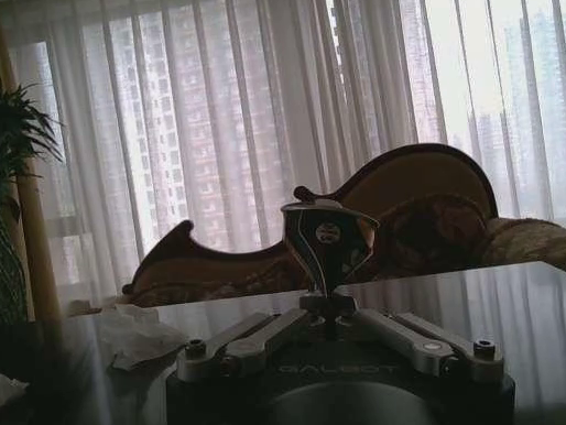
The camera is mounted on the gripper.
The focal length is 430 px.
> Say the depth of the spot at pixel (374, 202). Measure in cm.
181.3 cm.
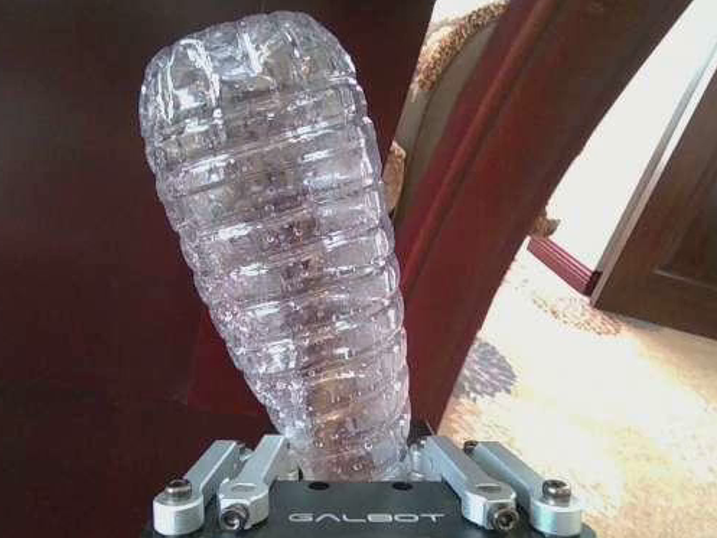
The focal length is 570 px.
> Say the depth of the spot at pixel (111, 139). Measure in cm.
63.3 cm.
